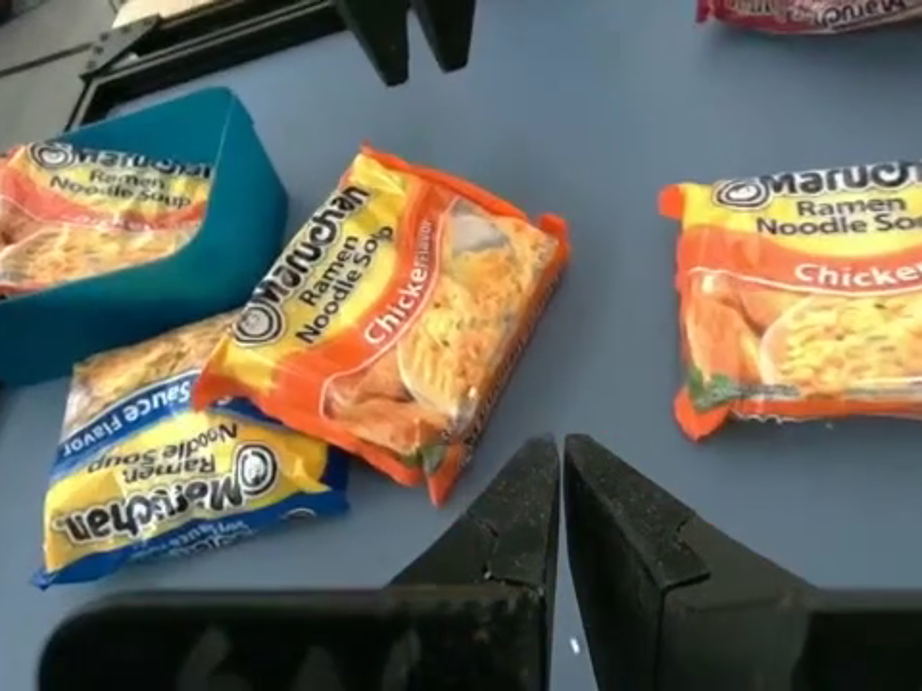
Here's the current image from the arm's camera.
**Question:** Would the yellow-and-blue noodle packet near [175, 478] have to shift right in the image to move horizontally toward the orange packet near [371, 348]?
a) yes
b) no
**Answer:** a)

**Question:** Scanning the image column by column from right to left, which do you reach first, the orange packet near [371, 348] or the yellow-and-blue noodle packet near [175, 478]?
a) the orange packet
b) the yellow-and-blue noodle packet
**Answer:** a)

**Question:** If you push the blue bin near [25, 336] toward the centre of the photo, on which side of it are you, left or right?
a) left
b) right
**Answer:** a)

**Question:** Sweeping a ruler's edge bottom-to-top across the picture, which object does it meet first, the orange packet near [371, 348] or the yellow-and-blue noodle packet near [175, 478]?
a) the yellow-and-blue noodle packet
b) the orange packet
**Answer:** a)

**Question:** Would turning the camera to the left make the blue bin near [25, 336] drift toward the edge of the frame?
a) yes
b) no
**Answer:** b)

